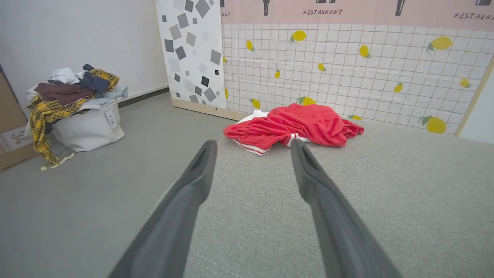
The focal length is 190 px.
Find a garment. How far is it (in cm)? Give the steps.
Location: (311, 122)
Opposite edges: (224, 134), (351, 122)
Apparent span = sqrt((351 - 224)**2 + (134 - 122)**2) = 128 px
True span ~ 28.8 cm
Distance from the camera = focal length * true span / apparent span = 190 * 28.8 / 128 = 42.8 cm
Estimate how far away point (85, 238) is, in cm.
61.6
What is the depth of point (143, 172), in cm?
90.8
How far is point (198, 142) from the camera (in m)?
1.132
